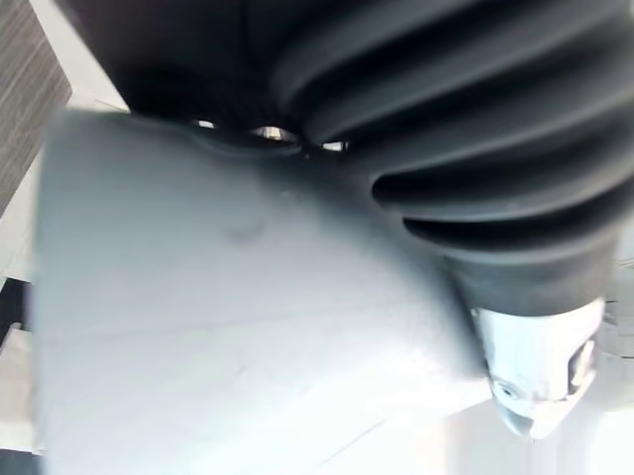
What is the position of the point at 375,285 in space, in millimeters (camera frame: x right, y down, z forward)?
(13, 10, 76)

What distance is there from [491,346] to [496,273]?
0.088 ft

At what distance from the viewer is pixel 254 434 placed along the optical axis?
63mm

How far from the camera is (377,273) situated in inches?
3.01

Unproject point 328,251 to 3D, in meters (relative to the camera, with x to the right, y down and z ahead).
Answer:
(0.001, 0.001, 0.071)

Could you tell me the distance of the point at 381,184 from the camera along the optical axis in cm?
6.9

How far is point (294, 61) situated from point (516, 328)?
0.261 ft

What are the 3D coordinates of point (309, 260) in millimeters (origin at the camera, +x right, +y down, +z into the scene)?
(-4, 3, 69)

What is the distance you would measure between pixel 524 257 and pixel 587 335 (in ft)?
0.128

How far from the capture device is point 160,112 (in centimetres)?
6.9

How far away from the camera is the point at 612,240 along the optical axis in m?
0.062

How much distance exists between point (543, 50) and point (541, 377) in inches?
3.09

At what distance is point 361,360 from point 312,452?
24 millimetres

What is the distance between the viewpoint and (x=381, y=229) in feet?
0.254

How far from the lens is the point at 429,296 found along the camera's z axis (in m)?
0.082

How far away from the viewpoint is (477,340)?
89mm

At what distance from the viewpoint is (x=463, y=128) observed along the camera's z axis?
0.174ft

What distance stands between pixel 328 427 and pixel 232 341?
1.27 inches
